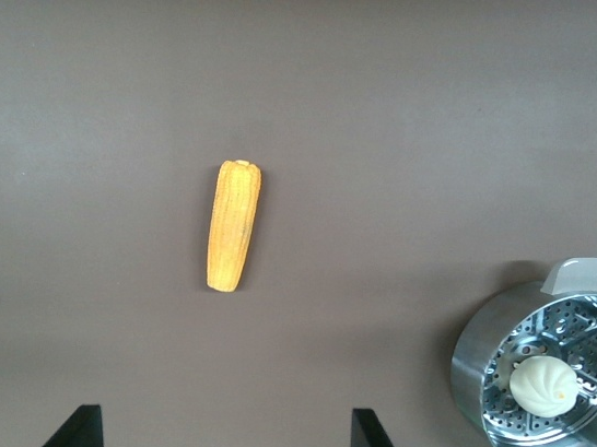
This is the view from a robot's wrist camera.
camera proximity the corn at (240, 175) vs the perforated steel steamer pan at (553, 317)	corn
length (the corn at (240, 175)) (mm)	155
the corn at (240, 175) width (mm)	48
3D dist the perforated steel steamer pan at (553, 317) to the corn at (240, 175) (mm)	452
